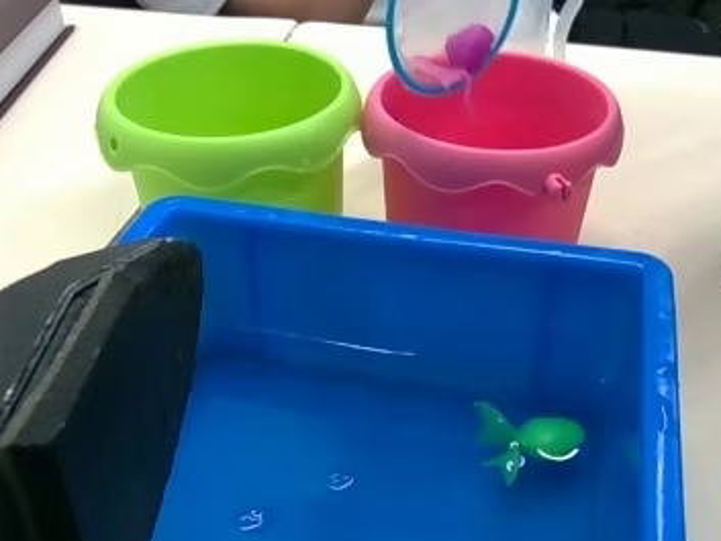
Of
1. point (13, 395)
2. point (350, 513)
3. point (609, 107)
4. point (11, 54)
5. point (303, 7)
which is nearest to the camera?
point (13, 395)

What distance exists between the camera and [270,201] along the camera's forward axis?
354mm

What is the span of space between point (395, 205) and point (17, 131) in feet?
1.057

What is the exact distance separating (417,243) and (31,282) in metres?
0.229

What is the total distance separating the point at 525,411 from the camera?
30.8 centimetres

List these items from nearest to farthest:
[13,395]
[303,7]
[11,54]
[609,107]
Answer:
[13,395]
[609,107]
[11,54]
[303,7]

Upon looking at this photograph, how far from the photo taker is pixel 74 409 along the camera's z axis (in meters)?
0.062

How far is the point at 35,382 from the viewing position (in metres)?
0.064

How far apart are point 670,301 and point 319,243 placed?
0.428 ft

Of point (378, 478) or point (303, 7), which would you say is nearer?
point (378, 478)

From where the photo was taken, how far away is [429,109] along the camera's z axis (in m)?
0.394

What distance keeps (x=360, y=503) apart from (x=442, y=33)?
217 millimetres

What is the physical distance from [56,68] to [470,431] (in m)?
0.499

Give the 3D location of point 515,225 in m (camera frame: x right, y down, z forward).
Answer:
(0.066, -0.019, 0.340)

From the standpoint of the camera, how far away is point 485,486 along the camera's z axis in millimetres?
289

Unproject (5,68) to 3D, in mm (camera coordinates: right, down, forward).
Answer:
(-248, -141, 586)

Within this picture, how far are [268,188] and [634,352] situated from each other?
170 mm

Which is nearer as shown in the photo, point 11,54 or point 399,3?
point 399,3

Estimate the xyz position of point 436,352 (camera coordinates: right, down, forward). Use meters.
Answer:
(0.029, 0.032, 0.312)

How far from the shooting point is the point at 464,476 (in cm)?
29.4

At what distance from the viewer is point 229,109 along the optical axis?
0.434 meters

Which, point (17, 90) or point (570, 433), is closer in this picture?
point (570, 433)

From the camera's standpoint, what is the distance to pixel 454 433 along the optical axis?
313mm
